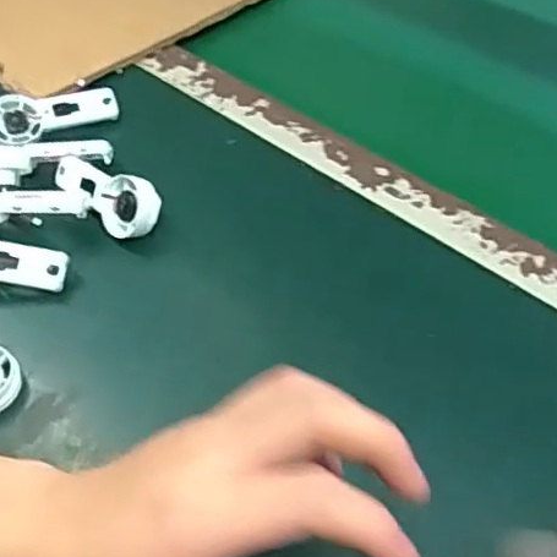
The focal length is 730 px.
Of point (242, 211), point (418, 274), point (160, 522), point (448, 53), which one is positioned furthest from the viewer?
point (448, 53)

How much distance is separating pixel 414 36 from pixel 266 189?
25.5cm

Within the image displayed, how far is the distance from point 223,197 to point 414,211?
13.1 centimetres

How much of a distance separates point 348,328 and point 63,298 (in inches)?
7.01

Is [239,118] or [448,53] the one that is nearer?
[239,118]

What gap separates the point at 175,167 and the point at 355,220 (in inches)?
5.60

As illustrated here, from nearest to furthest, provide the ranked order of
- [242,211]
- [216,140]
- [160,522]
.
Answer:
[160,522]
[242,211]
[216,140]

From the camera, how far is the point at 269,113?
0.562 metres

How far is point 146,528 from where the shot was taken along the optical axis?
0.255m

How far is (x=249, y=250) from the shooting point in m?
0.479

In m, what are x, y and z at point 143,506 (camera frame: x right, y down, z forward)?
(-0.047, 0.080, 0.260)

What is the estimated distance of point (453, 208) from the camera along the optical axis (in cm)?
48.0

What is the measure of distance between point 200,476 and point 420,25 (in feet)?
1.771

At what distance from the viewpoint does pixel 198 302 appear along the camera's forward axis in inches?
18.21

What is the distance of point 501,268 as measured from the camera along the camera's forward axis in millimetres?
451

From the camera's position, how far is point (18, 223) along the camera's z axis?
0.474 m

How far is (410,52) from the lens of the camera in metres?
0.642

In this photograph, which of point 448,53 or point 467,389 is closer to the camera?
point 467,389

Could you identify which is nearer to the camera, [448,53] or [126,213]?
[126,213]

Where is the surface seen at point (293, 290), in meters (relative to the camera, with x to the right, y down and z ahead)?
(0.009, 0.008, 0.465)

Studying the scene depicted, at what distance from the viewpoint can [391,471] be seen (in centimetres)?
26.1

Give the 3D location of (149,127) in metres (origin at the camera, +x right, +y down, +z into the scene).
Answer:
(-0.100, -0.117, 0.566)

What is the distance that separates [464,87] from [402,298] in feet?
0.775
